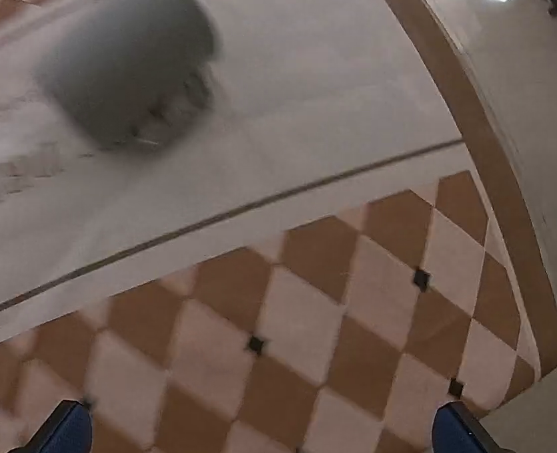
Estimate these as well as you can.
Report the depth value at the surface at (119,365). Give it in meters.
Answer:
roughly 0.237 meters
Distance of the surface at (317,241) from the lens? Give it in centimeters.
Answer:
roughly 26.7 centimeters
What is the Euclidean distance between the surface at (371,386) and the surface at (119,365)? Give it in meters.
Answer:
roughly 0.165 meters
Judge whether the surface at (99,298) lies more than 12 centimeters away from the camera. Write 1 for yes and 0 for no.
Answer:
1
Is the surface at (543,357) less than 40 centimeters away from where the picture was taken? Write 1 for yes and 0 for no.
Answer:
1
